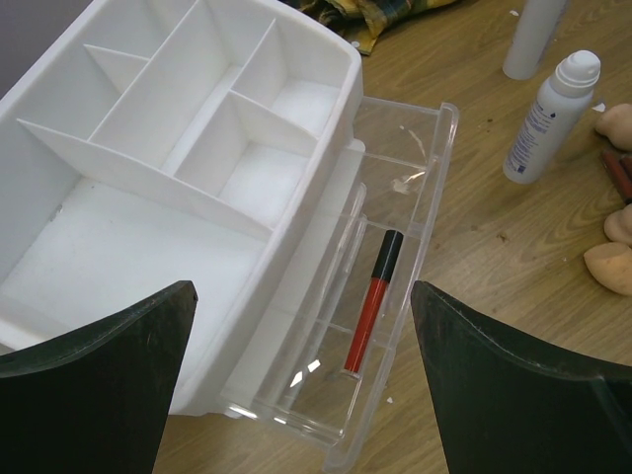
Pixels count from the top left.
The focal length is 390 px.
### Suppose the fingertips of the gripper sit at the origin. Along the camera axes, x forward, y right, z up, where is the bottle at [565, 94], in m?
[0.182, 0.220, 0.146]

